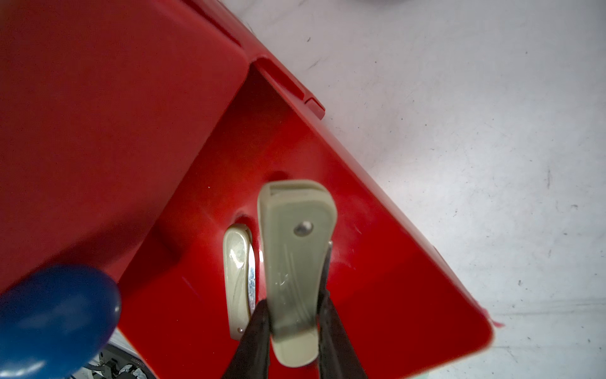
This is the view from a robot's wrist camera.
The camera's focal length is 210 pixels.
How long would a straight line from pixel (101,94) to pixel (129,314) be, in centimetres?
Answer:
16.5 centimetres.
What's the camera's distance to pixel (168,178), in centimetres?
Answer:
7.7 centimetres.
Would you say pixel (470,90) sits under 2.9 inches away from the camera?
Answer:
No.
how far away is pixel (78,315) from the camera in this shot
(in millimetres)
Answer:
61 millimetres.
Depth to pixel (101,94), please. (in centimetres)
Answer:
4.5 centimetres.
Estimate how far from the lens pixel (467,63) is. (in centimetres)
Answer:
17.0 centimetres.
